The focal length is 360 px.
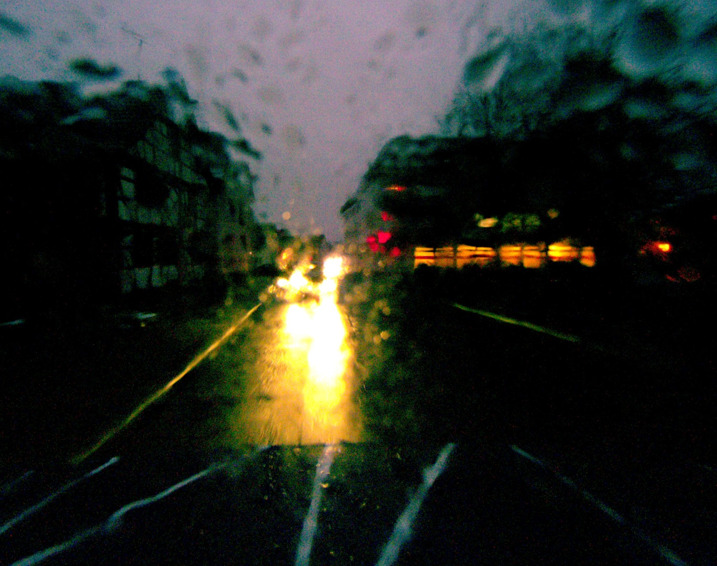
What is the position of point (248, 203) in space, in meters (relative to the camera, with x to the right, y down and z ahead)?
(-8.18, -5.94, 25.89)

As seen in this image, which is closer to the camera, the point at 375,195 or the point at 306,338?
the point at 306,338

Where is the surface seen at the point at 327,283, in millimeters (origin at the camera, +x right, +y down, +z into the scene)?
(-1471, -5, 16491)

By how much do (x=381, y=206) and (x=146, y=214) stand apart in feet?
80.1

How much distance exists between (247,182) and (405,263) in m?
17.7

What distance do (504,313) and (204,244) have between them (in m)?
14.7

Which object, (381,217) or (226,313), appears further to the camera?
(381,217)

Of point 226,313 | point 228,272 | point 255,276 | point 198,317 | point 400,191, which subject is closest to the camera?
point 198,317

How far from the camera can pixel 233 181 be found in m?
22.0

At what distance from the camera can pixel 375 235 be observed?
35919 mm

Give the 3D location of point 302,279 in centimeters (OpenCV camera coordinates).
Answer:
(-259, -18, 1621)

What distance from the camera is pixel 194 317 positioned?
10.5 meters

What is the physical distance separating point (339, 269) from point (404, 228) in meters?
16.4

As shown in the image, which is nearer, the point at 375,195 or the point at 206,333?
the point at 206,333

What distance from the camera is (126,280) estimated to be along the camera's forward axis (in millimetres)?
11287

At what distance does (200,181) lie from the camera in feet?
55.6

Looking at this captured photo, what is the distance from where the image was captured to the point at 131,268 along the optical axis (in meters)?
11.6

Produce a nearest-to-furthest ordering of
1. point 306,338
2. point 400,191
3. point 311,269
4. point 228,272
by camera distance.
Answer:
point 306,338 < point 311,269 < point 228,272 < point 400,191

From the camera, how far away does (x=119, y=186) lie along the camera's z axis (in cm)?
1067

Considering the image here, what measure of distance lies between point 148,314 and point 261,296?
27.0 feet

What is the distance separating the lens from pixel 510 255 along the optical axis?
35.2 meters

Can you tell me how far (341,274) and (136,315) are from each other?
41.6 meters

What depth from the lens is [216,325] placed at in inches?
375
